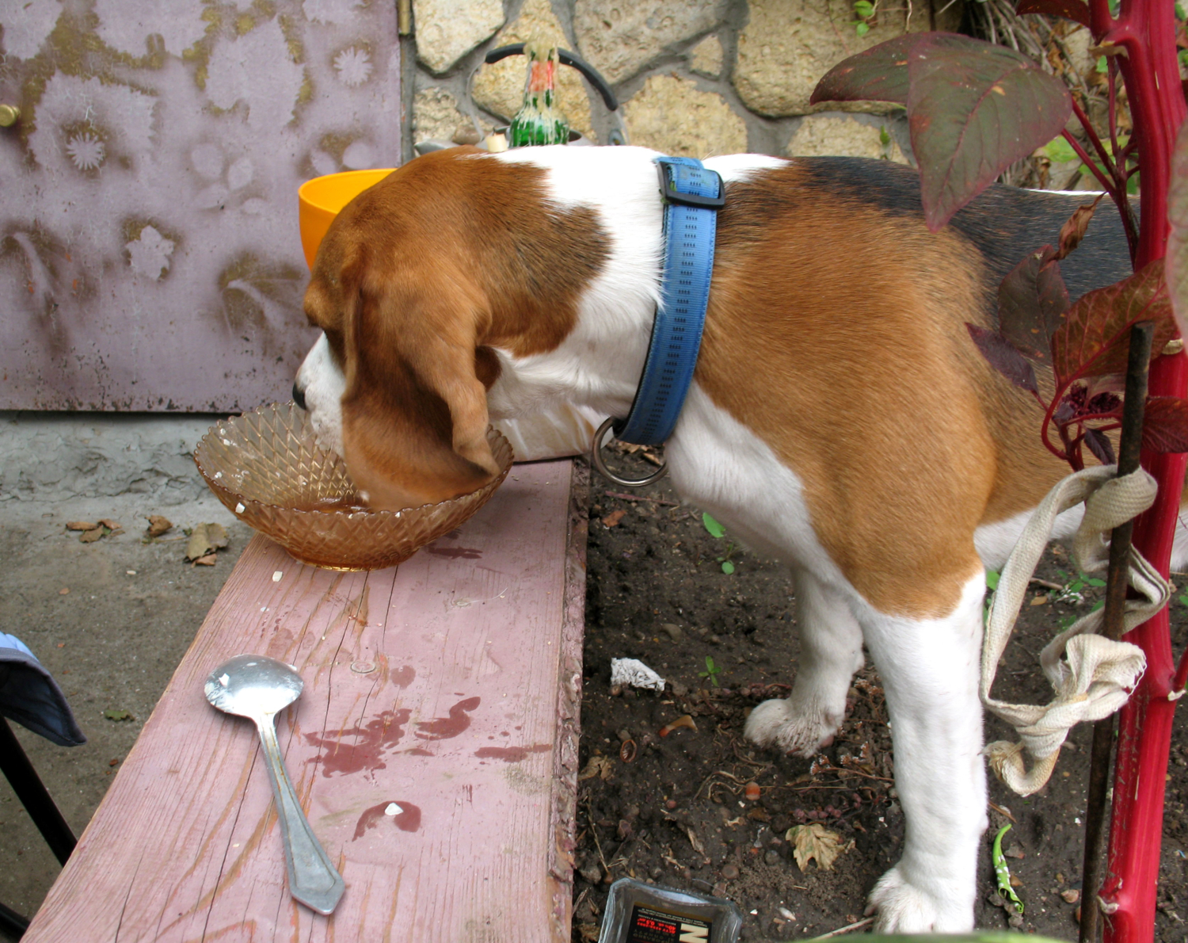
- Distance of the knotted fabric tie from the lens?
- ~56.3 cm
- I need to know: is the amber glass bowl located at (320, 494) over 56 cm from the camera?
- yes
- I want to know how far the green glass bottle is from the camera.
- ~113.2 cm
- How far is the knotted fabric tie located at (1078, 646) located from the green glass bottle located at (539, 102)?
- ~73.8 cm
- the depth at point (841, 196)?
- ~78.0 cm
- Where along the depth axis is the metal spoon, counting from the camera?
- ~73.9 cm
